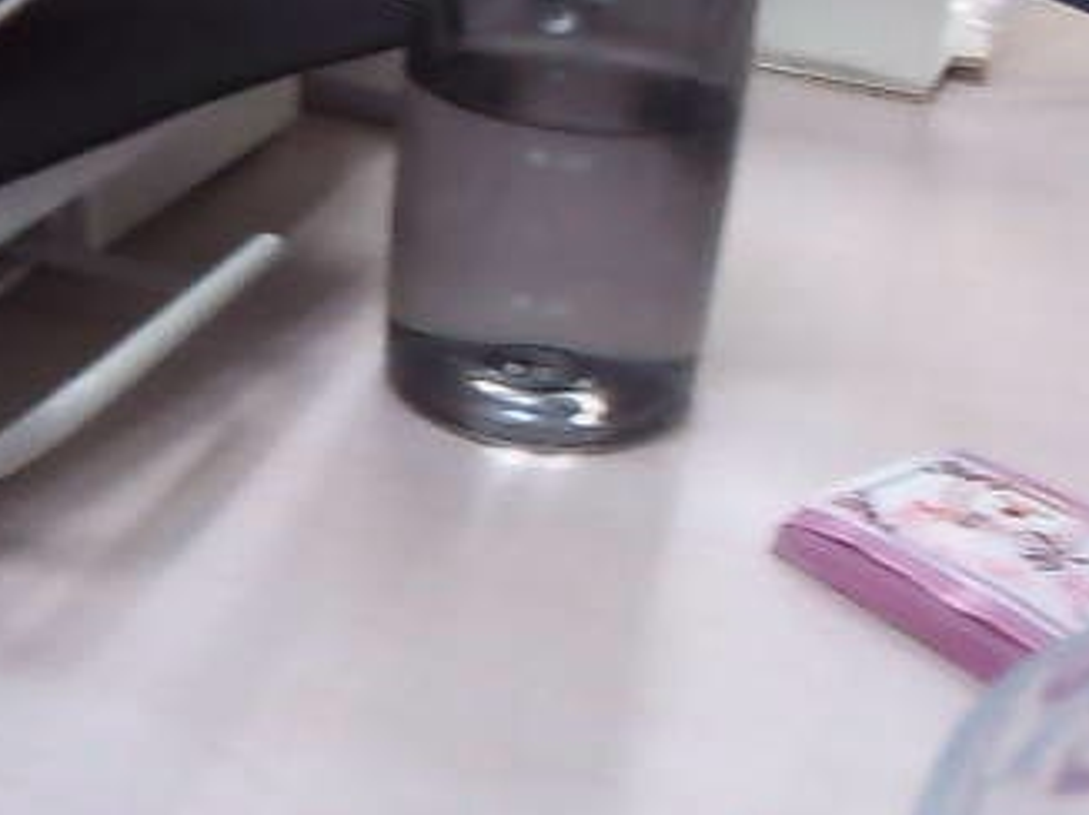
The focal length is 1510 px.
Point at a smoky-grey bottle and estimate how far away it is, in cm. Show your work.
Location: (566, 111)
Edge pixels: (408, 102), (738, 120)
Span in pixels = sqrt((738 - 408)^2 + (120 - 102)^2) = 330 px
Actual span: about 6.4 cm
Depth = focal length * actual span / span in pixels = 1510 * 6.4 / 330 = 29.3 cm
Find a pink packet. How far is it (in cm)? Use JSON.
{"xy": [1000, 552], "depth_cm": 28.4}
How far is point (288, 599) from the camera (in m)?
0.264
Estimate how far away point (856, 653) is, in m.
0.269
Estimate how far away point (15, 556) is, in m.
0.265
